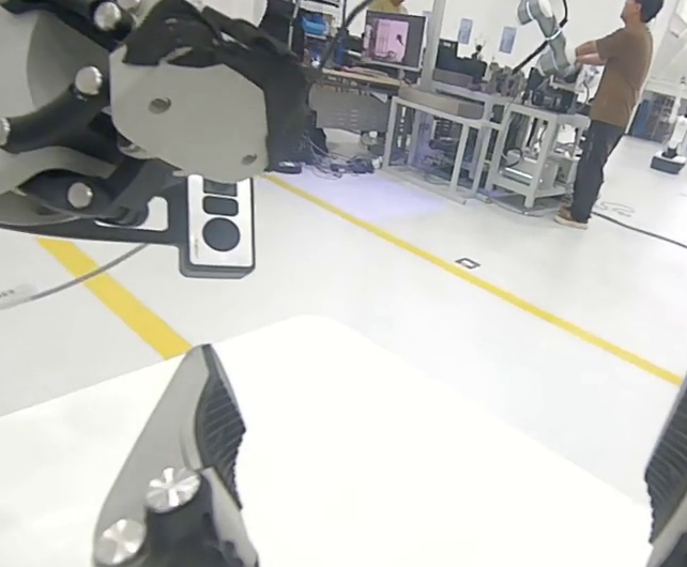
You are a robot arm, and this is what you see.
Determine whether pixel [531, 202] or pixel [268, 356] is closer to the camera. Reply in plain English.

Between pixel [531, 202] and pixel [268, 356], the lens is nearest to pixel [268, 356].

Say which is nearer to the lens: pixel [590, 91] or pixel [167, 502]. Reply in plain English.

Comparing pixel [590, 91] and pixel [167, 502], the smaller distance from the camera belongs to pixel [167, 502].

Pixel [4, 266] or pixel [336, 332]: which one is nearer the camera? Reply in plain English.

Comparing pixel [4, 266] and pixel [336, 332], the smaller distance from the camera belongs to pixel [336, 332].

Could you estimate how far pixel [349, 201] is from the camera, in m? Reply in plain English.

Pixel [349, 201] sits 3.4 m from the camera.

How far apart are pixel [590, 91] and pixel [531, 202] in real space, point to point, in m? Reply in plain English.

As the crow flies, pixel [590, 91] to pixel [531, 202] is 1.2 m.

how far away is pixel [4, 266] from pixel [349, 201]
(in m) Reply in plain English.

In the real scene, pixel [349, 201] and pixel [4, 266] are separated by 1.9 m, point to point.

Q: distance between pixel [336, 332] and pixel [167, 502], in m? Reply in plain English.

Pixel [336, 332] and pixel [167, 502] are 0.6 m apart.

